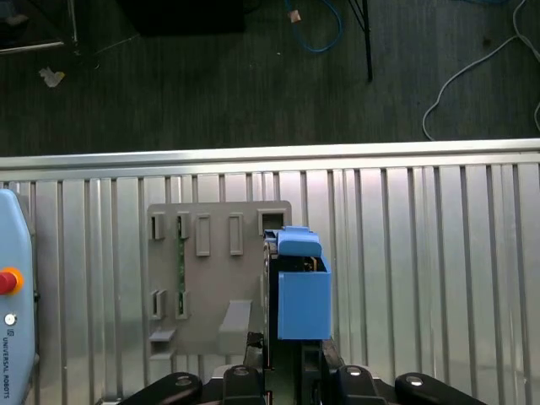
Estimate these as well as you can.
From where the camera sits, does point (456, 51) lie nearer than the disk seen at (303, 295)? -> No.
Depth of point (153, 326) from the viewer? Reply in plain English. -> Around 0.47 m.
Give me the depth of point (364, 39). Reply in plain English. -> Point (364, 39) sits about 1.33 m away.
